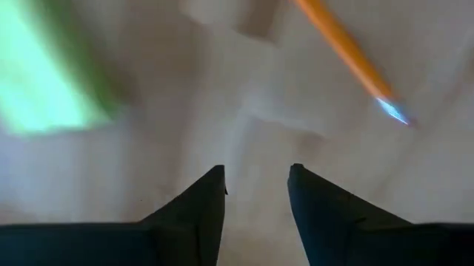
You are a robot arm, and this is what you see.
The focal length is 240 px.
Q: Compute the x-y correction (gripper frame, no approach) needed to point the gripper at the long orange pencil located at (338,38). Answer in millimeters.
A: 36mm right, 60mm up.
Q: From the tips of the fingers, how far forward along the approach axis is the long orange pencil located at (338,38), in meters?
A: Approx. 0.024m.
